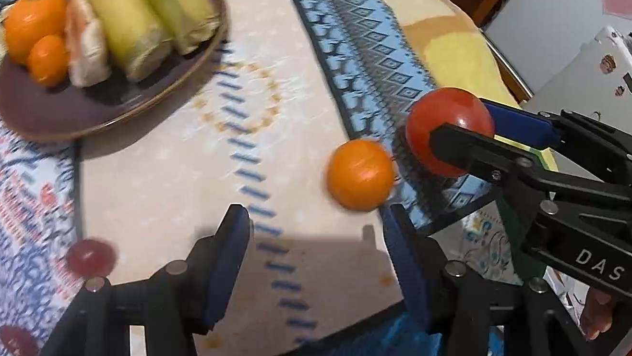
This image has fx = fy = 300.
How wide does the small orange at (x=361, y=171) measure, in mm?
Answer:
Somewhere near 35mm.
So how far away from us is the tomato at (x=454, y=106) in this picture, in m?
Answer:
0.133m or so.
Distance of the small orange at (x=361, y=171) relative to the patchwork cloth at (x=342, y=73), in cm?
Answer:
It's about 8.4cm.
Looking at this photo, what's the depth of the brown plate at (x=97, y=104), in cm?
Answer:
Somewhere near 13.9cm.
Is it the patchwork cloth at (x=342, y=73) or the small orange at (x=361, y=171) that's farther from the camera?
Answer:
the patchwork cloth
